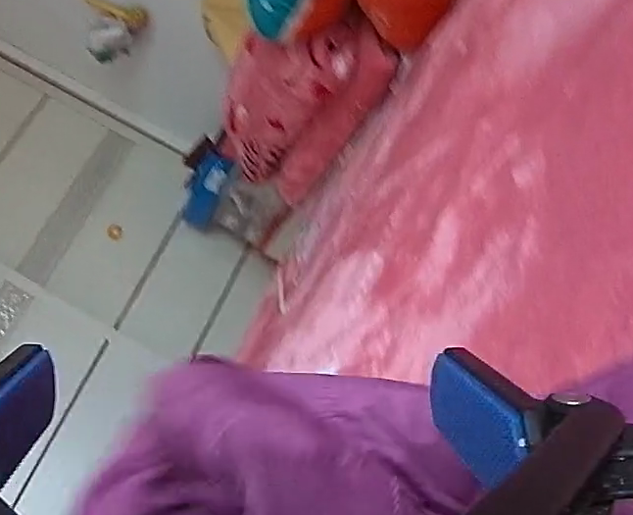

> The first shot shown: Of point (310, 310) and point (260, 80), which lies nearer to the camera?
Point (310, 310) is the nearer one.
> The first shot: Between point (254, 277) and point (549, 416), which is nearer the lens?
Point (549, 416) is closest.
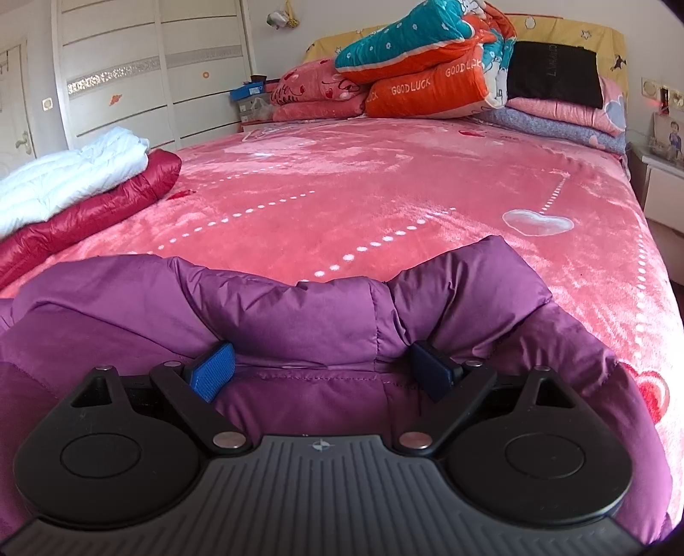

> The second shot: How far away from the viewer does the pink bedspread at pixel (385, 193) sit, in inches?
The depth is 14.9 inches.
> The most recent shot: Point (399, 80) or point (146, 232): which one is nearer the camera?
Going with point (146, 232).
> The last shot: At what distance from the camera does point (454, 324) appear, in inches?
Looks like 5.2 inches.
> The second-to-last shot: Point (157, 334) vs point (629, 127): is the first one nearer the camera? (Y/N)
N
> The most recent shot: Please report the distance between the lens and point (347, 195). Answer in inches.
Estimated at 15.1 inches.
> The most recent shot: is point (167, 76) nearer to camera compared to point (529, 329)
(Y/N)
N
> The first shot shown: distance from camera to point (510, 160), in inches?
It's about 22.7 inches away.
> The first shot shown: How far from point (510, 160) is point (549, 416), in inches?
About 19.8 inches.
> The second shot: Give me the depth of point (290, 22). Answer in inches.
65.7 inches from the camera.
